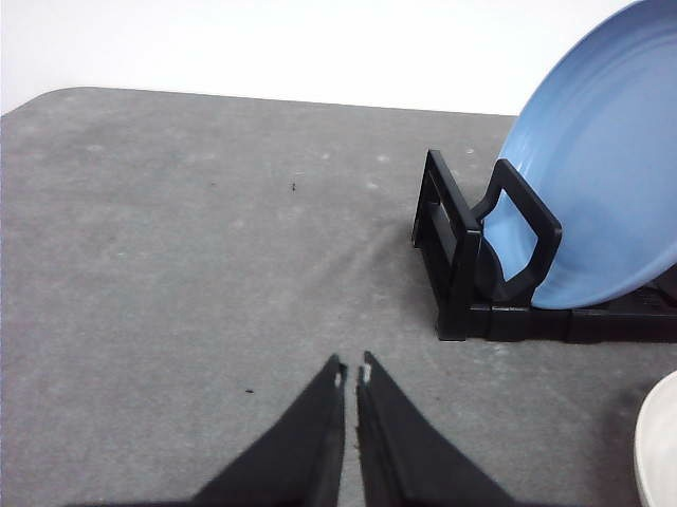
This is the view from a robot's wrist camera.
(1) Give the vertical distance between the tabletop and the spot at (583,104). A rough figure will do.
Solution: approximately 116mm
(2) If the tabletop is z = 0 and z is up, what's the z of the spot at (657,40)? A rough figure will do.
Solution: approximately 165mm
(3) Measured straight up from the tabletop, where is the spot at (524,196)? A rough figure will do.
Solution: approximately 75mm
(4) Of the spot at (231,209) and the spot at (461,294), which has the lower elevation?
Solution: the spot at (231,209)
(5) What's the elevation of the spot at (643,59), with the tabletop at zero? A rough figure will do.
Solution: approximately 154mm
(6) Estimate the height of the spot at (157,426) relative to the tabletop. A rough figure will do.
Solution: approximately 0mm
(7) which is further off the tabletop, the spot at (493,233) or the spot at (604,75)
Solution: the spot at (604,75)
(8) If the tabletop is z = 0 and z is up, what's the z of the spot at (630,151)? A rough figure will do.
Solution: approximately 106mm
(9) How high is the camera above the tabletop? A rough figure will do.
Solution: approximately 207mm
